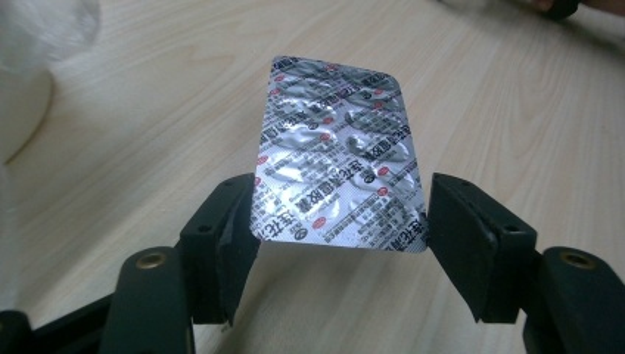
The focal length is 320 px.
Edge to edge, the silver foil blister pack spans 5 centimeters.
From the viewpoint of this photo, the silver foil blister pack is 9 centimeters away.
